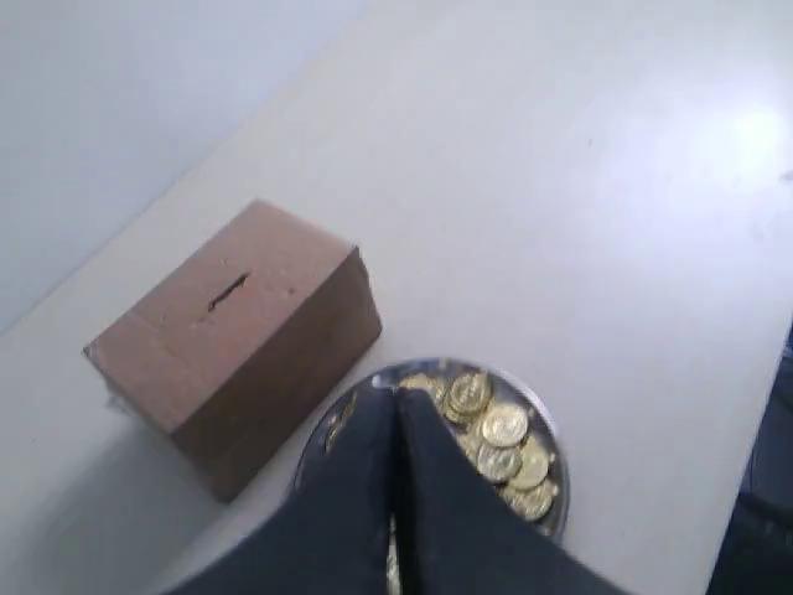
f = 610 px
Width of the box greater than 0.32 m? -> no
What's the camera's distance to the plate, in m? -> about 0.435 m
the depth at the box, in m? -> about 0.442 m
